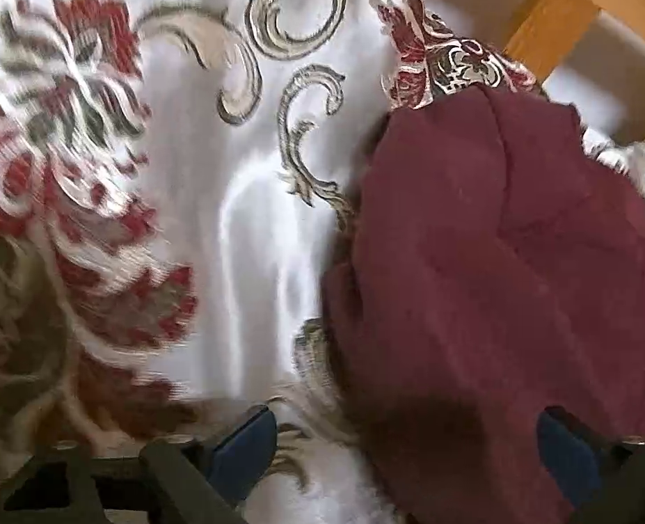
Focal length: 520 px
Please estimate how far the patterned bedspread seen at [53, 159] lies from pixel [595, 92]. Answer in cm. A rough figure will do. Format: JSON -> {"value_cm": 41}
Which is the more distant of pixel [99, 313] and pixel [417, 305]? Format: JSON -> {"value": "pixel [417, 305]"}
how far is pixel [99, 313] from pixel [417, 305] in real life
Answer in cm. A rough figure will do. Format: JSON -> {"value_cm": 11}
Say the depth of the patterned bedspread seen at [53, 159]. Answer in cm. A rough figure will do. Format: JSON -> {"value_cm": 15}
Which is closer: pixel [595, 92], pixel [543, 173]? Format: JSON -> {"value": "pixel [543, 173]"}
